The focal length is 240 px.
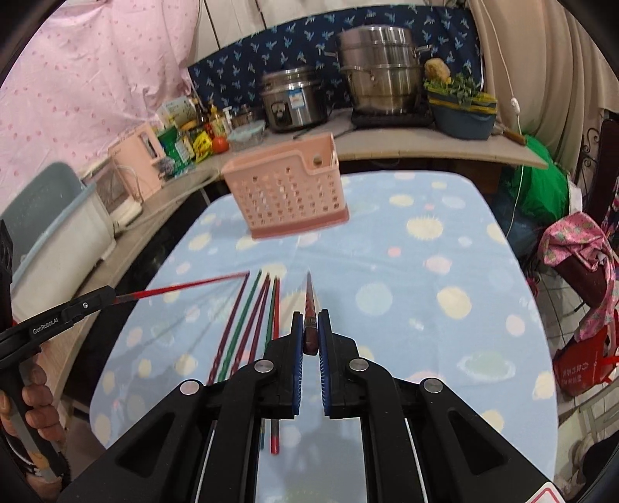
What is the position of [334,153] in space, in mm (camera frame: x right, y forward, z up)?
(38, 360, 172)

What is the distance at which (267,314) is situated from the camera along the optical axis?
0.31 m

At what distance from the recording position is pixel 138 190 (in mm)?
628

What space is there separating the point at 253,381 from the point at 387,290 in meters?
0.25

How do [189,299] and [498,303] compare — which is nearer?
[498,303]

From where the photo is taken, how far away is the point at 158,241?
63.5 cm

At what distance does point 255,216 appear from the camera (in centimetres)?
40.8

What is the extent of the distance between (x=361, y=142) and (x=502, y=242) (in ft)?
1.54

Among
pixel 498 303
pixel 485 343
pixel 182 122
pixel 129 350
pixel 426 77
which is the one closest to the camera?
pixel 485 343

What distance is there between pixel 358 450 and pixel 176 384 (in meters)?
0.24

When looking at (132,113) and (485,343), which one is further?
(132,113)

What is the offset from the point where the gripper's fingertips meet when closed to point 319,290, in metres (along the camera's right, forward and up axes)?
(0.010, 0.187, -0.004)

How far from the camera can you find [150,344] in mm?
312

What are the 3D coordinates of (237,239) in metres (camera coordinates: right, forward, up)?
(-0.145, 0.458, 0.040)

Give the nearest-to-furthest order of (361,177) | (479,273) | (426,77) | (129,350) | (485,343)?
(485,343) → (479,273) → (129,350) → (361,177) → (426,77)

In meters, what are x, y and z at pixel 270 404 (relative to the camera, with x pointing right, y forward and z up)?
(-0.012, 0.062, -0.044)

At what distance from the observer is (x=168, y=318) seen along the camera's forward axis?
347mm

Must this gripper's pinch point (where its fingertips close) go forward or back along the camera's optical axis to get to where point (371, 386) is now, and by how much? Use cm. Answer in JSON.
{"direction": "back", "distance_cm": 6.6}

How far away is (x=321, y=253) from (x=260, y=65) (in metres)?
1.07

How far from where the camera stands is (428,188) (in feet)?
1.42

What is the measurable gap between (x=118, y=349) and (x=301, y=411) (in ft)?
1.20

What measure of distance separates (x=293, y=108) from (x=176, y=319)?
785 mm

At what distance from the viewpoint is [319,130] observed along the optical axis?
0.79 meters

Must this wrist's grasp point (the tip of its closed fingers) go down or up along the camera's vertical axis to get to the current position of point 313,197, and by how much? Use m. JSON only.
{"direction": "up", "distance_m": 0.137}

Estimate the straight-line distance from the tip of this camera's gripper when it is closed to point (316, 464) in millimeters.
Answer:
160

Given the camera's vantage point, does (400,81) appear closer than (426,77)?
Yes

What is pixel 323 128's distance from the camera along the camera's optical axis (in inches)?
31.39
